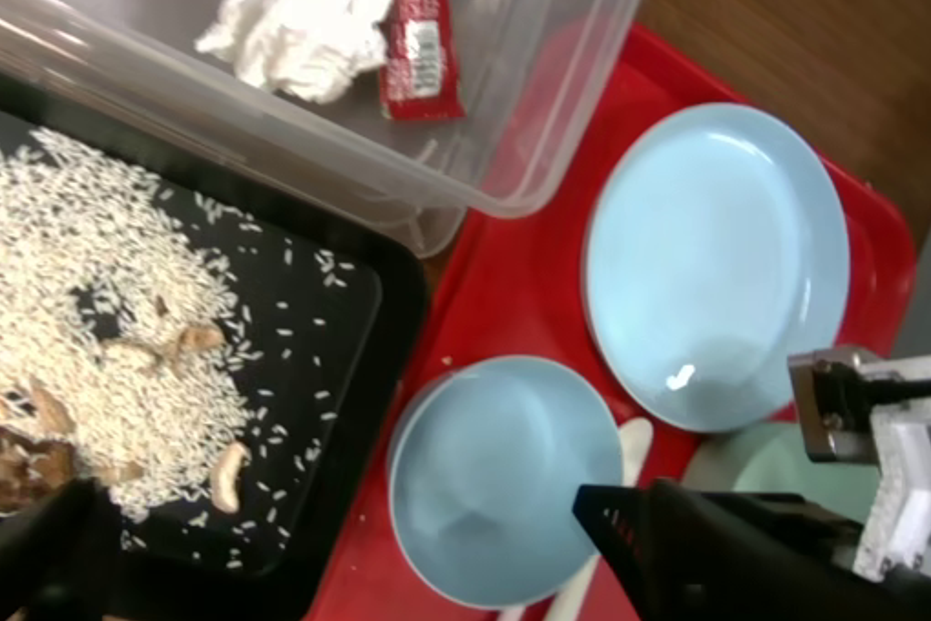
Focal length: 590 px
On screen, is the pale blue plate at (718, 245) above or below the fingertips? Above.
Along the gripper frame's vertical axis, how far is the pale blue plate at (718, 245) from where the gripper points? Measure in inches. Down by 2.1in.
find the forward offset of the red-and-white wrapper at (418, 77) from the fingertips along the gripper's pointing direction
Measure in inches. 8.7in.
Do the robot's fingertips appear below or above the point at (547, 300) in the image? Below.
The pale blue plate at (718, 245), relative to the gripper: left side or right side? Right.
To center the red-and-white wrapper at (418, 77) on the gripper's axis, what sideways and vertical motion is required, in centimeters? Right by 1.8cm; up by 4.5cm.
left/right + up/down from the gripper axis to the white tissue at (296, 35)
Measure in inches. Left by 1.4in; up by 2.5in.
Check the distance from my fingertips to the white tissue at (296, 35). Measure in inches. 8.6in.
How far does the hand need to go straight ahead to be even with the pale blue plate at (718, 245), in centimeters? 26.4cm.
